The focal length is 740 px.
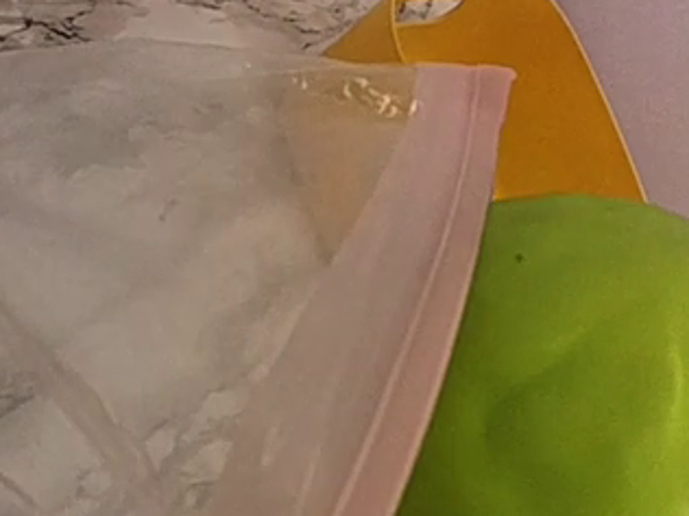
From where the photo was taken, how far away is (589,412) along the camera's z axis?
83mm

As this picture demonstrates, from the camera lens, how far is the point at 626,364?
85 mm

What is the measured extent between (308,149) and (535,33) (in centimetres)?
23.1

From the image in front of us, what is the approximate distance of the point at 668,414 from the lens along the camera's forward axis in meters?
0.08

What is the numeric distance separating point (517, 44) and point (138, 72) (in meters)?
0.28

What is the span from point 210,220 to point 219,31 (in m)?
0.16

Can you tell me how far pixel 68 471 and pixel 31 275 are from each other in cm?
8.3

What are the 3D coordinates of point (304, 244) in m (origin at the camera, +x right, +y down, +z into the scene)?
(-0.018, -0.006, 0.333)

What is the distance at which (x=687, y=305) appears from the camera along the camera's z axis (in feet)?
0.29

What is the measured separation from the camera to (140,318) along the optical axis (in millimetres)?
299

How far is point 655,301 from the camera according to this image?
89 mm

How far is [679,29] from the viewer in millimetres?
657

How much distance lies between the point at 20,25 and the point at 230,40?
132mm

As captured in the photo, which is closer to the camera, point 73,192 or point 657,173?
point 73,192

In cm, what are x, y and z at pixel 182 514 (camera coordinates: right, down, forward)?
(-6.5, 10.5, 28.2)

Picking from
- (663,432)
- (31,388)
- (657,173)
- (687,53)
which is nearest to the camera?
(663,432)

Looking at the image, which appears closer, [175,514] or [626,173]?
[175,514]

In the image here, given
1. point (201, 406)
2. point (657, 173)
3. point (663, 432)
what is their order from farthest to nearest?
point (657, 173) → point (201, 406) → point (663, 432)

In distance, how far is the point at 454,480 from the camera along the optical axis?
8.6 centimetres

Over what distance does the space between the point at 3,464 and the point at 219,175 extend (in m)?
0.16

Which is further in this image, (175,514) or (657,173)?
(657,173)

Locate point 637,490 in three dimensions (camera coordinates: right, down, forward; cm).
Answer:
(3.4, 2.6, 7.8)

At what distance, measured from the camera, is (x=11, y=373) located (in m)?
0.28
